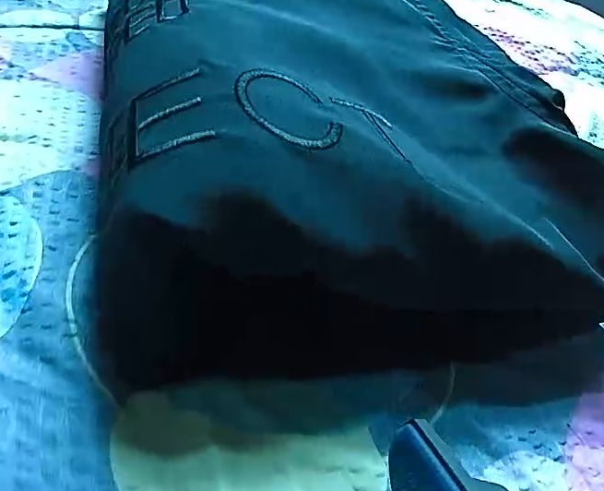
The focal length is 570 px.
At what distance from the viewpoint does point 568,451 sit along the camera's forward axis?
189 mm

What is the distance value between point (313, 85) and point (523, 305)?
108 millimetres

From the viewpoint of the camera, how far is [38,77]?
28.7 centimetres

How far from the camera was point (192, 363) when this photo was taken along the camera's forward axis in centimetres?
17.3

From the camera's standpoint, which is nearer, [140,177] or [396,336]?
[140,177]

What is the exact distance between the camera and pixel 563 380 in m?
0.215

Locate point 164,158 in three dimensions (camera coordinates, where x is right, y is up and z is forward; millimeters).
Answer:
(-37, 24, 150)

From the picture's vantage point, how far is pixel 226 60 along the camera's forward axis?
184 millimetres

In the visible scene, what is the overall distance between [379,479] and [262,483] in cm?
3.7

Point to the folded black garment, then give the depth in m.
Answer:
[315,153], 0.163 m

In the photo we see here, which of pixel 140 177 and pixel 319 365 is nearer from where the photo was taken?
pixel 140 177

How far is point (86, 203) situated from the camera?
22.3cm

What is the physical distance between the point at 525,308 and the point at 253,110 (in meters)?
0.119

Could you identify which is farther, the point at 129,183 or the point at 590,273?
the point at 590,273

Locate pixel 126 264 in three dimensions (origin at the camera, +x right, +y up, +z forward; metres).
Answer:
(-0.047, -0.005, 0.148)

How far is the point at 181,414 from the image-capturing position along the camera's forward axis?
16.2cm

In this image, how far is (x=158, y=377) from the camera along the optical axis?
170mm

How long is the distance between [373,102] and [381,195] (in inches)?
2.76
